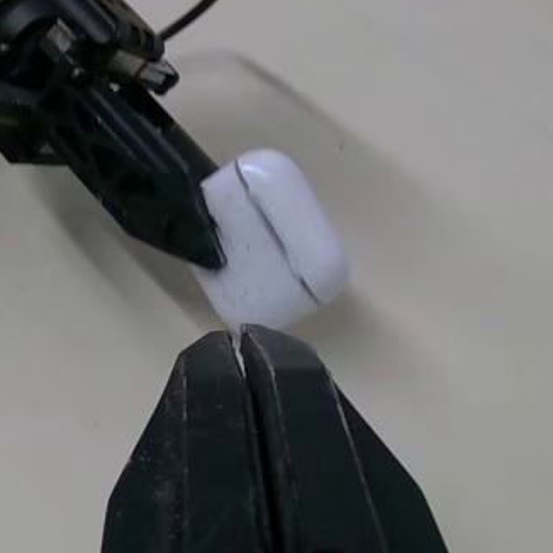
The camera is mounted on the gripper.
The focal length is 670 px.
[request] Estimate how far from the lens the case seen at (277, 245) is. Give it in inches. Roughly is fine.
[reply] 8 inches
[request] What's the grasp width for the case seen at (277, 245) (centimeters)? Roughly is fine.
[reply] 4 centimeters
